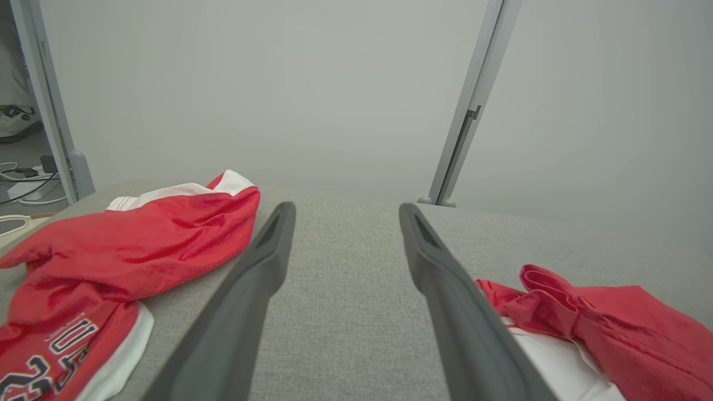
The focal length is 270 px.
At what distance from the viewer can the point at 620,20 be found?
0.574m

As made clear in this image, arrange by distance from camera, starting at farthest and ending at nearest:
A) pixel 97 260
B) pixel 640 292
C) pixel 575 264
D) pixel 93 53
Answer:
pixel 93 53 → pixel 575 264 → pixel 640 292 → pixel 97 260

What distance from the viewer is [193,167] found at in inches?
29.18

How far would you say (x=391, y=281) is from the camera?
0.276m

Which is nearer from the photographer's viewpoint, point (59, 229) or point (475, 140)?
point (59, 229)

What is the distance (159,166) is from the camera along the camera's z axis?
0.741 metres

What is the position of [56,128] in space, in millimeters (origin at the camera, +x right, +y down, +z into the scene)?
(-803, -172, 691)

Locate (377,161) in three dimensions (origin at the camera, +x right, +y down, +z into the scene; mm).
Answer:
(59, -84, 731)

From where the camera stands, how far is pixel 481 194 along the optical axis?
0.780 metres

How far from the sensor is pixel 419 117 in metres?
0.680

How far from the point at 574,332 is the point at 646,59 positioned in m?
0.780

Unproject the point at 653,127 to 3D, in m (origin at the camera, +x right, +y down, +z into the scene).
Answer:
(0.785, -0.171, 0.682)

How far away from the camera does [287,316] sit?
22.6cm

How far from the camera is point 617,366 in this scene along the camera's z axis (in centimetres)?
18.2

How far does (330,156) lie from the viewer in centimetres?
72.5

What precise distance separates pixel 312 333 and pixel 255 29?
63.1 centimetres

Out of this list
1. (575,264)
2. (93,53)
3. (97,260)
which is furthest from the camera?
(93,53)

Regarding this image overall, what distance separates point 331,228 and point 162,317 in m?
0.189

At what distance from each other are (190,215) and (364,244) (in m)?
0.191

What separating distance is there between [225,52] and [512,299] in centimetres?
70.6

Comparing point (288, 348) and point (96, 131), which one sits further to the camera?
point (96, 131)

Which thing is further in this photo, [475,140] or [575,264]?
[475,140]

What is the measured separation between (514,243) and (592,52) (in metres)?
0.564
